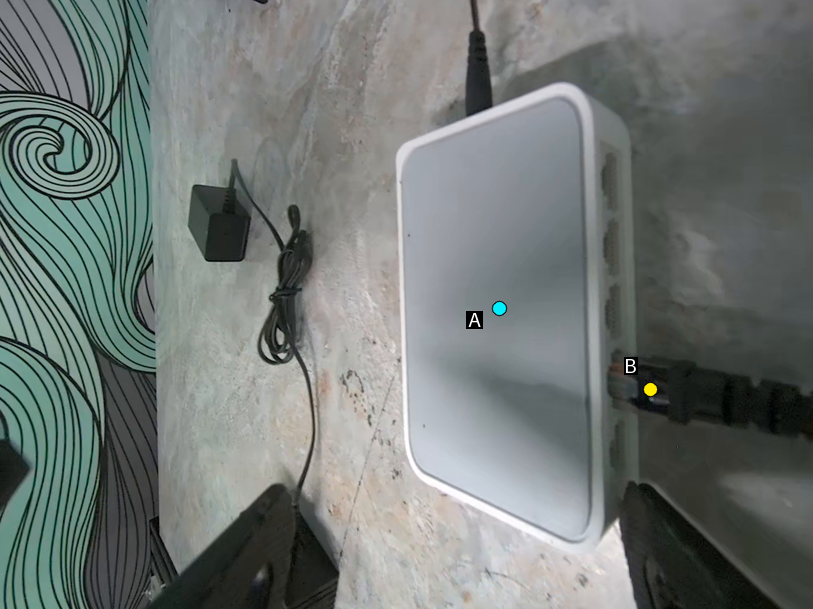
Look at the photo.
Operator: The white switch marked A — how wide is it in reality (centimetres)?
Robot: 7 cm
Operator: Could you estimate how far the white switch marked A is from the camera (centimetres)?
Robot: 10 cm
